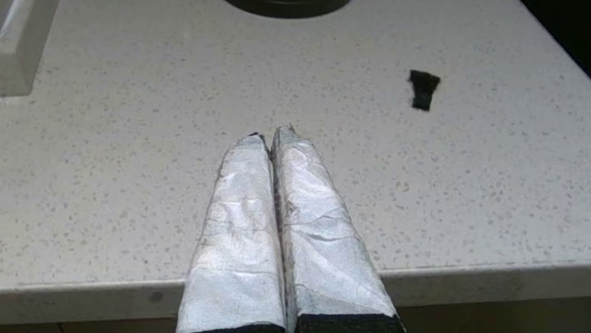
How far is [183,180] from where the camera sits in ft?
1.103

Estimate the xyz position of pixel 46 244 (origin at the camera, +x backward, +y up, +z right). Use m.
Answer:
(-0.288, -0.046, -0.147)

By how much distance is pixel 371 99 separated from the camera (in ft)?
1.367

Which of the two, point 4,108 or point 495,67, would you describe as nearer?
point 4,108

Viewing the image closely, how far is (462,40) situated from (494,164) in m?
0.157

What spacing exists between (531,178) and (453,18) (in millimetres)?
204

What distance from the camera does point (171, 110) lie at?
0.383 m

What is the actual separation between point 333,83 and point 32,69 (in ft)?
0.790

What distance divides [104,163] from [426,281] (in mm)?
218

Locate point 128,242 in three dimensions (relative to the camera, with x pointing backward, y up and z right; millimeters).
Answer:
(-297, -45, -100)

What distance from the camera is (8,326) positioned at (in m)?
0.323

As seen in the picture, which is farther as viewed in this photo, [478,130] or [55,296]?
[478,130]

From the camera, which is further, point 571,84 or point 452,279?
point 571,84

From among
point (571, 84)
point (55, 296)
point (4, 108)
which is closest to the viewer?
point (55, 296)

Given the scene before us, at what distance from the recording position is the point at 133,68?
415mm

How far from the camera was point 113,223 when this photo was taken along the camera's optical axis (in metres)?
0.304

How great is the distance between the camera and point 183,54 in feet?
1.425

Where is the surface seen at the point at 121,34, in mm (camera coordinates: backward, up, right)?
(-447, 118, -155)

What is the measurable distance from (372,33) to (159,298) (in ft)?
1.028

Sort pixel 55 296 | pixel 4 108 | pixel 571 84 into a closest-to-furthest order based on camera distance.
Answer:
pixel 55 296, pixel 4 108, pixel 571 84

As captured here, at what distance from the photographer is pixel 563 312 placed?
0.417 meters

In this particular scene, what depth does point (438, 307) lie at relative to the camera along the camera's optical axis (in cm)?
38.7

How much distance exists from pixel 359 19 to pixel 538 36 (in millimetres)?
161
